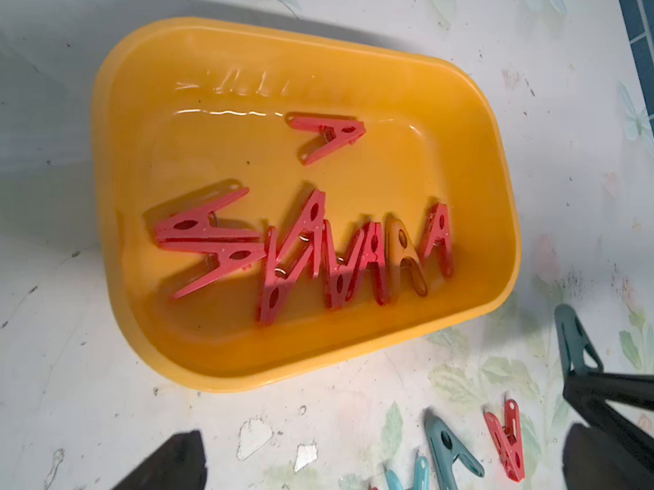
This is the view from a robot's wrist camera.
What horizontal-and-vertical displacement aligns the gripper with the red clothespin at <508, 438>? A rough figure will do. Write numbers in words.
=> Ten centimetres to the right / twenty-one centimetres down.
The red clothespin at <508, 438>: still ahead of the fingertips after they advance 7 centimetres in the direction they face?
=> Yes.
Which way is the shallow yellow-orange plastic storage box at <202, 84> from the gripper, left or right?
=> Left.
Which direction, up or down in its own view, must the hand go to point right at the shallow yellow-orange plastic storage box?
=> Up.
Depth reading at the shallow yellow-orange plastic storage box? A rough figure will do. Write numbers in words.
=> Twenty-three centimetres.
